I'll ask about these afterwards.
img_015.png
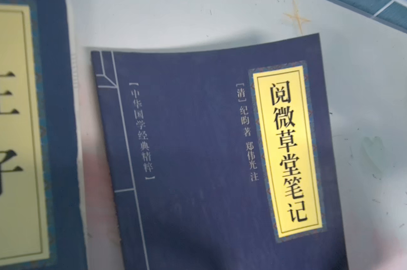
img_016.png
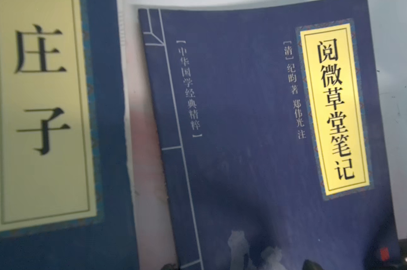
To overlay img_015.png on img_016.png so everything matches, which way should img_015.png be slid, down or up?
up
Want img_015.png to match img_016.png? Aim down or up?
down
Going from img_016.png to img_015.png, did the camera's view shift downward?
no
